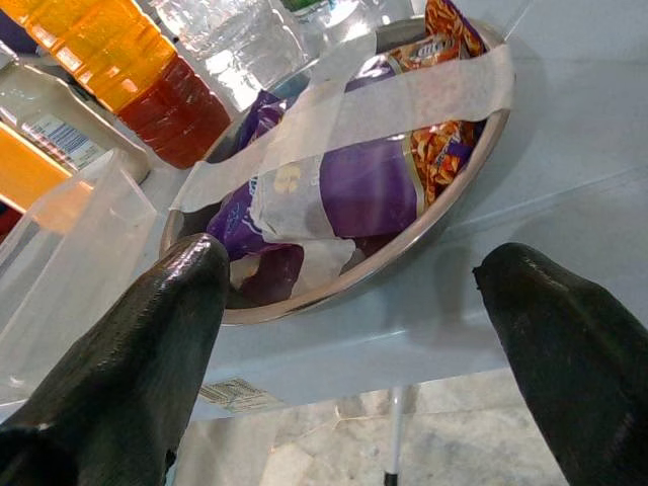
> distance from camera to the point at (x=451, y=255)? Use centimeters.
14 centimeters
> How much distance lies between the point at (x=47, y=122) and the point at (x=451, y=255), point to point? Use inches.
13 inches
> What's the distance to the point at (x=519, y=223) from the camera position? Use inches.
5 inches
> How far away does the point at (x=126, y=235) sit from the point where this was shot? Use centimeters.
28 centimeters
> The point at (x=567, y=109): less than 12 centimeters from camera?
nope
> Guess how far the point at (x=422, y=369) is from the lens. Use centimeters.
15 centimeters
